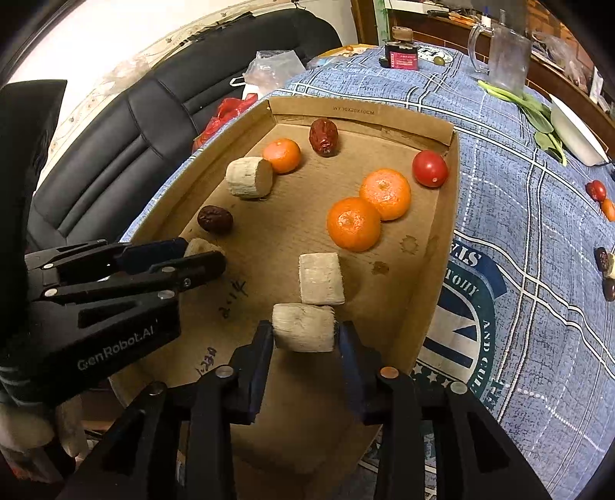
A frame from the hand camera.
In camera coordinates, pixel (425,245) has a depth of 15 centimetres.
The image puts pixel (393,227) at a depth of 16 centimetres.
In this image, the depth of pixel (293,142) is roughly 18 centimetres.
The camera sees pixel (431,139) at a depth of 17 centimetres.
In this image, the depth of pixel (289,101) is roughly 21 centimetres.
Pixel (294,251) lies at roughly 16 centimetres from the camera.
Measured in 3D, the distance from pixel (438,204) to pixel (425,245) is 4 centimetres.
